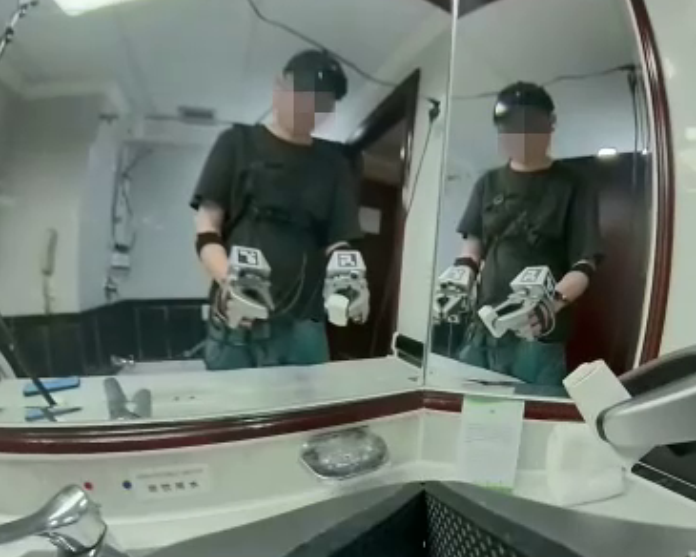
Let me know the depth of the soap at (590, 388).
a. 0.074 m b. 0.125 m
b
How far is the spot at pixel (355, 432) from me, looking through this camera?
a. 0.166 m b. 0.361 m c. 0.245 m
b
Using depth, how far is the soap at (590, 388) from the spot at pixel (201, 449)?
a. 0.223 m b. 0.398 m
b
Which of the spot at pixel (582, 393) and the spot at pixel (536, 470) is at the front, depth-wise?
a. the spot at pixel (536, 470) b. the spot at pixel (582, 393)
b
Relative to the camera, is the spot at pixel (527, 477) nearer than the spot at pixel (204, 220)?
a. No b. Yes
b
Could you estimate how far the spot at pixel (201, 449) is from the camera?
a. 0.302 m b. 0.082 m c. 0.158 m
a
